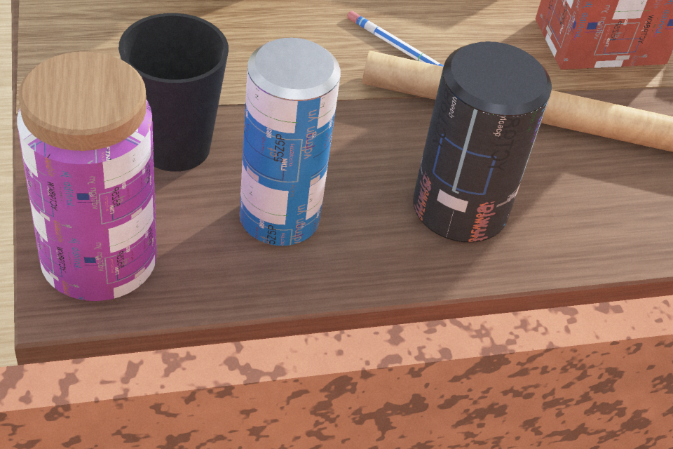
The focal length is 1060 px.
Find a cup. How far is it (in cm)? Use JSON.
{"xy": [180, 99], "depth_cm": 65.9}
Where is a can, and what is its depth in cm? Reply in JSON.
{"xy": [479, 139], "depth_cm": 62.9}
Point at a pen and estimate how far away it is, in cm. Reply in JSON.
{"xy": [390, 38], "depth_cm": 82.5}
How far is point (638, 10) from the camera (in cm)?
80.0
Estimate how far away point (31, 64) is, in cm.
77.2
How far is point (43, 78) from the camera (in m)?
0.556
